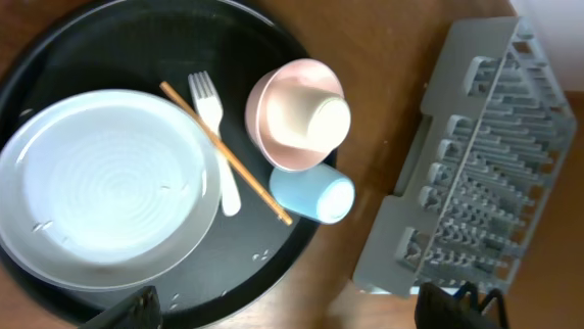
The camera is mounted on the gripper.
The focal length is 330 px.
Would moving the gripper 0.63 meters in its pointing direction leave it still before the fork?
No.

